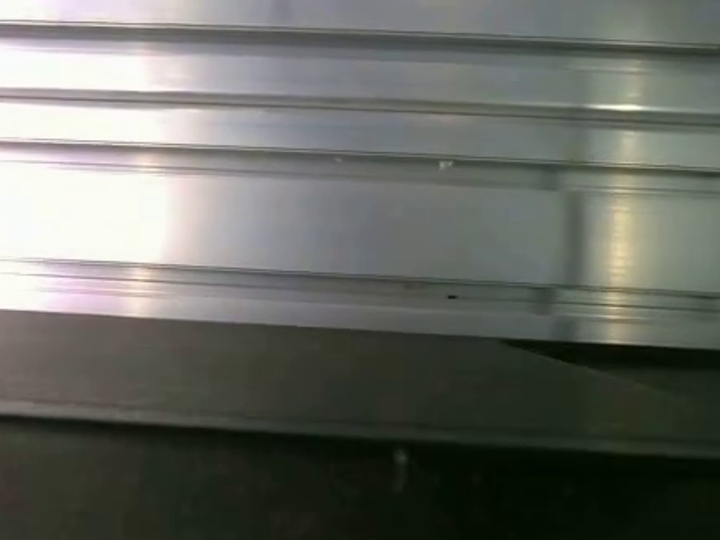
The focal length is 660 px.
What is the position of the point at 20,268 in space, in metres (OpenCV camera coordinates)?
(-0.120, -0.001, 0.230)

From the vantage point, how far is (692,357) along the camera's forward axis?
224 millimetres

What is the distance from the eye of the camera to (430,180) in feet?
0.74

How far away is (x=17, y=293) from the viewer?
229 millimetres

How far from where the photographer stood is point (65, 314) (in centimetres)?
21.8

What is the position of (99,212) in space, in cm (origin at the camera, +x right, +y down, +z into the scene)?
(-9.1, -2.0, 22.9)

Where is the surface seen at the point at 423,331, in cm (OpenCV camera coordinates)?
(2.2, 2.1, 22.7)

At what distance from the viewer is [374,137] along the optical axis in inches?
8.80

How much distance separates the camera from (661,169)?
224mm

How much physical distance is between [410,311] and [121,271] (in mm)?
103

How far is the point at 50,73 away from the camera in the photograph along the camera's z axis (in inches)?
8.77

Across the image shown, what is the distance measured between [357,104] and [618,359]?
124 millimetres

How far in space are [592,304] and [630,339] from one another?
0.02 meters

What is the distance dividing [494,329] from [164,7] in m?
0.16

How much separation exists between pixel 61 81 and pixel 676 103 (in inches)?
8.21

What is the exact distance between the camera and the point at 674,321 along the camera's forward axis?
0.23m

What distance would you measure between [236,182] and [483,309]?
9.6 cm

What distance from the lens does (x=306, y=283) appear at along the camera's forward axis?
0.758 feet
